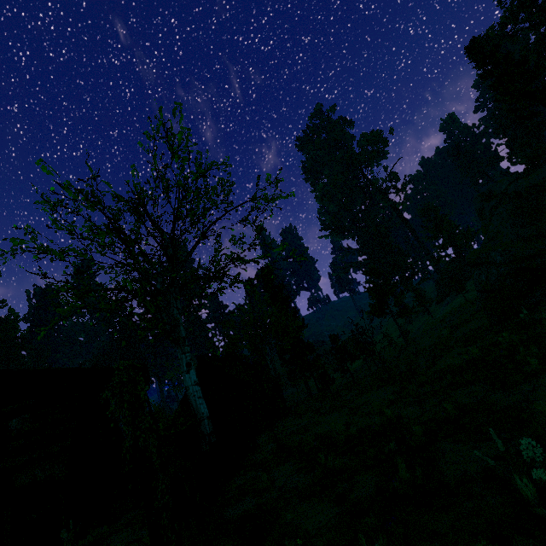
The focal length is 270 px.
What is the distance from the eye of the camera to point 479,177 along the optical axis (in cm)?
6544

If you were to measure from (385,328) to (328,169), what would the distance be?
45.0m

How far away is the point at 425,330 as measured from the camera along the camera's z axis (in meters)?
33.5

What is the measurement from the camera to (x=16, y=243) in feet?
31.6

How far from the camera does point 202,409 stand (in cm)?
1155

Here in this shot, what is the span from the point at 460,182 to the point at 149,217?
3118 inches

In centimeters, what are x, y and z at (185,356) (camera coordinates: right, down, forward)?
(-398, 378, 1242)

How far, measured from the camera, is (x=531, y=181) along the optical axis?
25.1 meters

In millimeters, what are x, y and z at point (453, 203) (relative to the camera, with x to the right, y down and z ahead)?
(51636, -19897, 78125)

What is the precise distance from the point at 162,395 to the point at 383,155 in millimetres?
77139

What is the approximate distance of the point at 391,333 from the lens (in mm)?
64062

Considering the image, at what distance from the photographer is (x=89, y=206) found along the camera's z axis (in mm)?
11875

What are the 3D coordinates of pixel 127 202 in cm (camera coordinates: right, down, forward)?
(-774, -375, 1453)

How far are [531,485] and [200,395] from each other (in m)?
11.2

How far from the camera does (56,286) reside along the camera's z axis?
12.9 meters

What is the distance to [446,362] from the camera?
14773 mm
